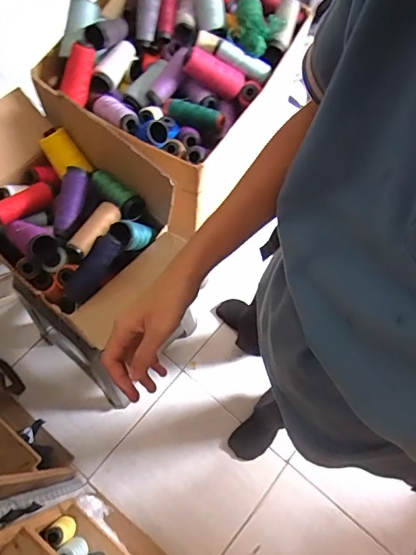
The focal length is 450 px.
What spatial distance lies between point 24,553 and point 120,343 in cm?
39.3

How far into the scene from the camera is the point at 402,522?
4.117ft

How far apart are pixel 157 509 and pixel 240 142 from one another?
1.00 meters

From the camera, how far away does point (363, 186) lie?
1.093 ft

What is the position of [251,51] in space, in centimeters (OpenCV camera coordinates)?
(7.8, -40.6, 79.1)

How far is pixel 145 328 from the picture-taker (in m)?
0.45

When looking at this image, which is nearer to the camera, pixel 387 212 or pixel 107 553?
pixel 387 212

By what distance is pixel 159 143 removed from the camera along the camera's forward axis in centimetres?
72.8

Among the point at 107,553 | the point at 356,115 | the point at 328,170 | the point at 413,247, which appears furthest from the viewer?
the point at 107,553

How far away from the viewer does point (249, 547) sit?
48.24 inches

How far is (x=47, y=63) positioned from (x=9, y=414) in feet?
3.09

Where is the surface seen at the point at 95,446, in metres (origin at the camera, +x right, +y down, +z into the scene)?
(-0.322, 0.483, 1.293)

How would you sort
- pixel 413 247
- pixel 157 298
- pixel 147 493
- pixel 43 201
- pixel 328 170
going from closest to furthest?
pixel 413 247
pixel 328 170
pixel 157 298
pixel 43 201
pixel 147 493

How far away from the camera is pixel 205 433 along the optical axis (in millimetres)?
1330

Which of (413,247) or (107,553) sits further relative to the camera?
(107,553)

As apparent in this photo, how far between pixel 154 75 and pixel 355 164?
61.4 centimetres

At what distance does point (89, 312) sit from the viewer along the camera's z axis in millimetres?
691

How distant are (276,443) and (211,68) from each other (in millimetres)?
1030

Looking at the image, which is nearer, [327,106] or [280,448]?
[327,106]

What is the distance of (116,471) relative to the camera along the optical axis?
4.152 feet

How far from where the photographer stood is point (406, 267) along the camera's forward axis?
299 millimetres

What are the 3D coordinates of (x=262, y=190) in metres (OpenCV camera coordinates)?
(0.056, -0.090, 0.460)

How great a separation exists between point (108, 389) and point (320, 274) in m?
1.00
